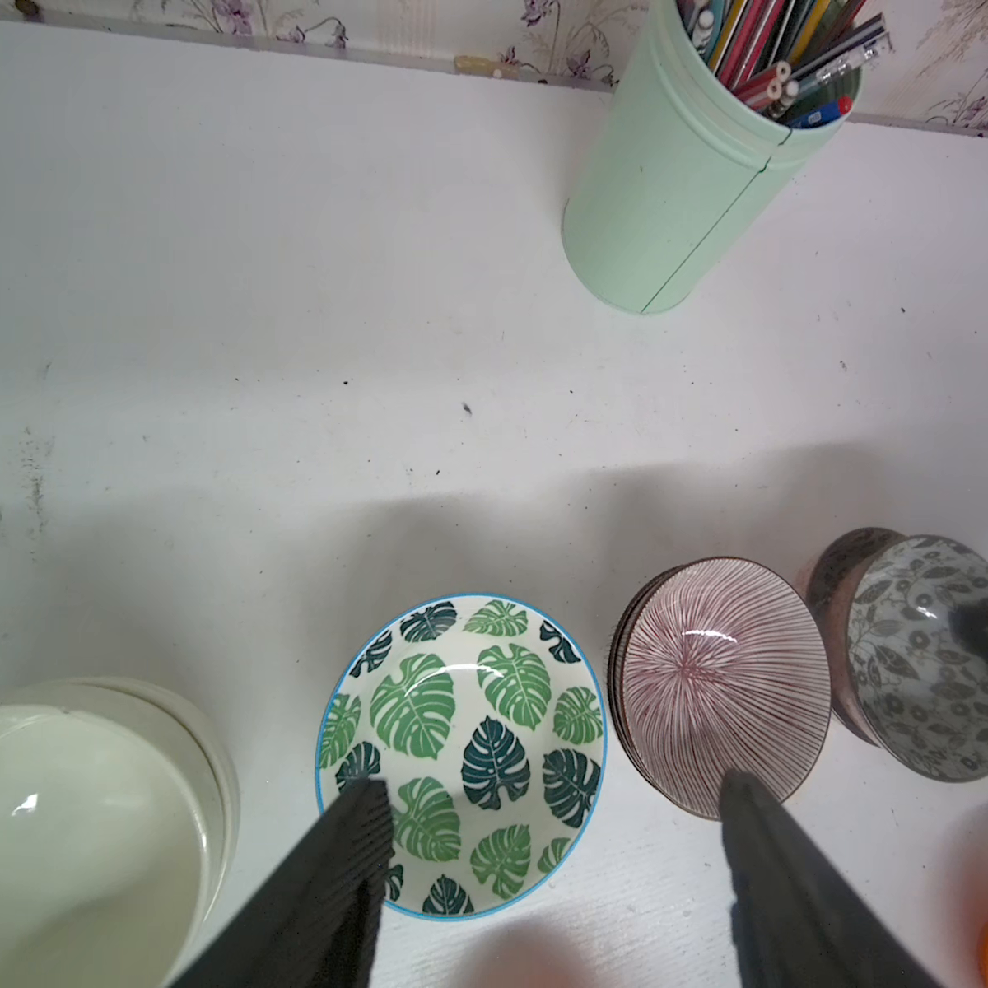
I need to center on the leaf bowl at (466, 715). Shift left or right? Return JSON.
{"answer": "left"}
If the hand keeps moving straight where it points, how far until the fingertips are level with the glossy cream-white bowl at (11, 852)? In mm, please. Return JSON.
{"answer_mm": 63}
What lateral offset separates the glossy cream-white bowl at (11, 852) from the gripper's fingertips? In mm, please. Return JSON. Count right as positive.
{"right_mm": -201}
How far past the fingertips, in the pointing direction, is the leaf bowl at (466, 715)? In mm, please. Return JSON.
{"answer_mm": 138}
